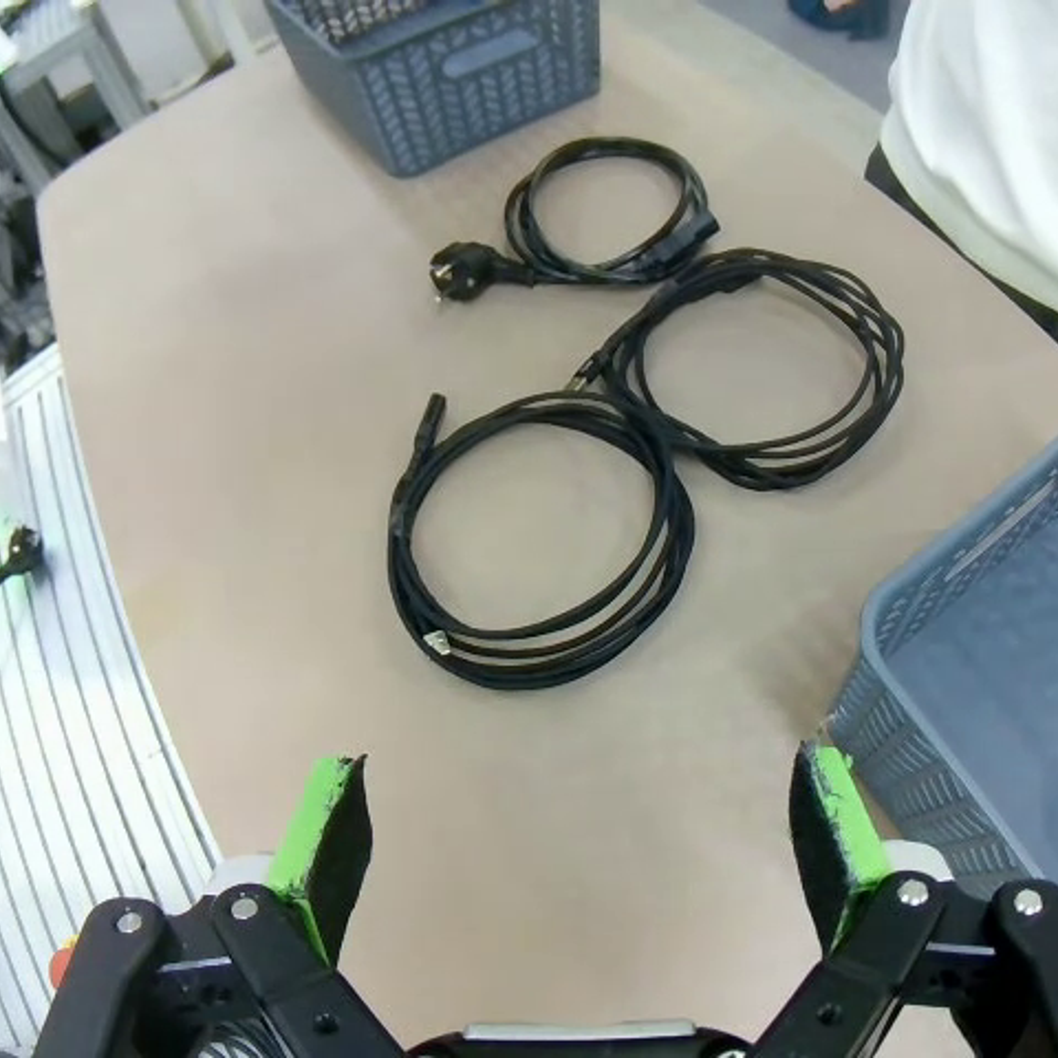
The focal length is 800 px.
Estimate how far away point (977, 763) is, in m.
0.35
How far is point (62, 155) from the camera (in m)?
1.57
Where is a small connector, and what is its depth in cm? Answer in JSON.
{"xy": [466, 270], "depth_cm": 49.4}
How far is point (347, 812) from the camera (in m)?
0.12
